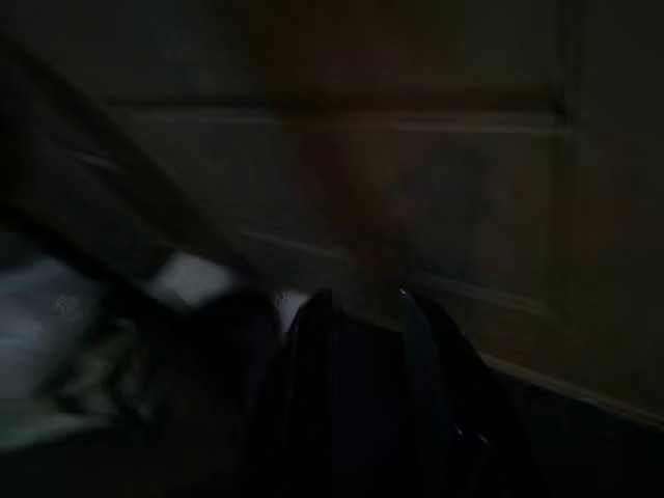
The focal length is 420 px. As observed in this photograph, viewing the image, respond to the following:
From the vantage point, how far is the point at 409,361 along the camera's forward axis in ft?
0.31

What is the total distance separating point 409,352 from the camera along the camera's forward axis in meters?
0.09

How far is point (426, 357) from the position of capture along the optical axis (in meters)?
0.09

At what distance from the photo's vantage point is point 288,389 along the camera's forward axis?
0.247 feet
